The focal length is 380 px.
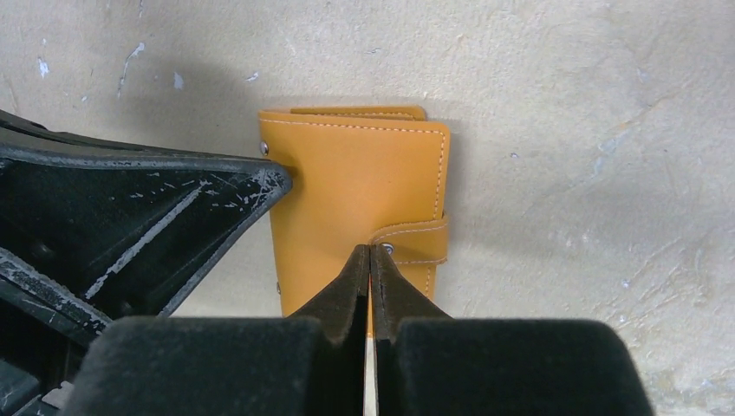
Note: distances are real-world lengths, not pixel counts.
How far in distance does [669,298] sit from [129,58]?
26.9 centimetres

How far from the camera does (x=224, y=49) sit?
16.1cm

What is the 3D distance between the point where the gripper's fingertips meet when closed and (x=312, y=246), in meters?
0.036

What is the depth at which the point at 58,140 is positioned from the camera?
0.116 m

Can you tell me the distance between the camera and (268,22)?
0.505 feet

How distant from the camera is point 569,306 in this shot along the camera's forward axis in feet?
0.585

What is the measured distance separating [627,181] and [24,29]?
0.907 ft

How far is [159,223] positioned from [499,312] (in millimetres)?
154

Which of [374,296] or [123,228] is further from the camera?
[123,228]

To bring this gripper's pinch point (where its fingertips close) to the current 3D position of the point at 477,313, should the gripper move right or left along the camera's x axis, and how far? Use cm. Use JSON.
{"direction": "right", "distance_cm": 5.3}

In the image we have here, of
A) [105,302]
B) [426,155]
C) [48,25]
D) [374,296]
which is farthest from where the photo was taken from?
[48,25]

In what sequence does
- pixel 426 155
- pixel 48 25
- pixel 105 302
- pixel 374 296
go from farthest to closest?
1. pixel 48 25
2. pixel 426 155
3. pixel 105 302
4. pixel 374 296

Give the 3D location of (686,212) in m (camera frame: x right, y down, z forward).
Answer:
(0.128, -0.001, 0.153)

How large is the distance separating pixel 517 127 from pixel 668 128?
56mm

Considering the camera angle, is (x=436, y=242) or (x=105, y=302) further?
(x=436, y=242)

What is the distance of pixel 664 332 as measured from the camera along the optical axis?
0.175 metres

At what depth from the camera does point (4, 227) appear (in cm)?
10.2

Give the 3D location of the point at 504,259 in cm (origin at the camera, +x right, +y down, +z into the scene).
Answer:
(6.0, 2.1, 17.5)

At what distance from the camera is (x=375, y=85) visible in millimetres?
156

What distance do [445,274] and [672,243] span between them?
9.7 centimetres

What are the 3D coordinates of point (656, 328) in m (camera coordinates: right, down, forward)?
(0.133, 0.054, 0.175)

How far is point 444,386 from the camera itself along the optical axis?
0.100 feet

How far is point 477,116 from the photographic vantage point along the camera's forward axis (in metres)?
0.154

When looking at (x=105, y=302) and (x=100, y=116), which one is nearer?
(x=105, y=302)

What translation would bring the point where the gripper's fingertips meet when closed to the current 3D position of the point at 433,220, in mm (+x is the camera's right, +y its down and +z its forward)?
(26, -13, 7)

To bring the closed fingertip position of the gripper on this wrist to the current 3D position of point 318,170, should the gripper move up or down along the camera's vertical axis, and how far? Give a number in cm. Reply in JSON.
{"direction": "up", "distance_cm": 3.4}
